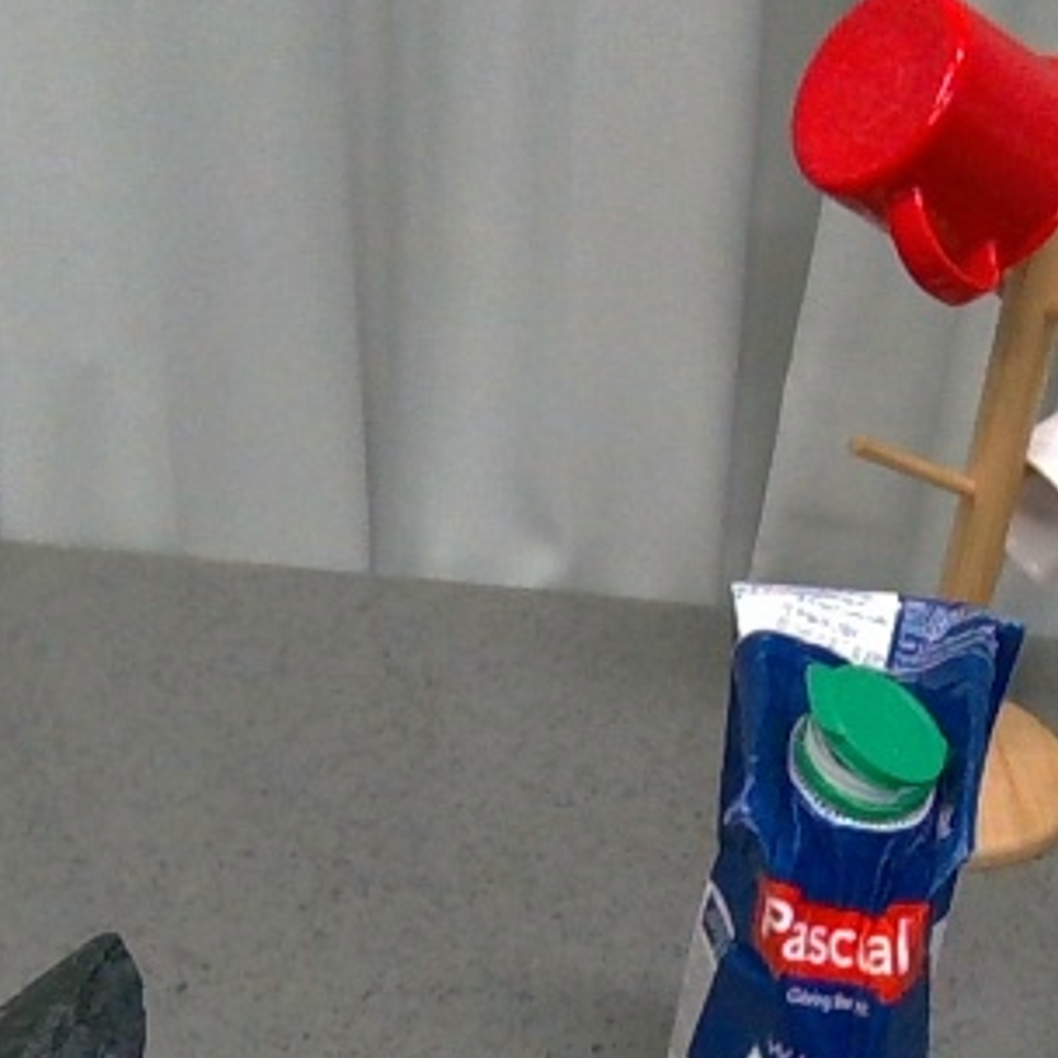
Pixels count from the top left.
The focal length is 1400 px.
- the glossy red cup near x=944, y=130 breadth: 0.090 m.
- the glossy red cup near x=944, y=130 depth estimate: 0.394 m.
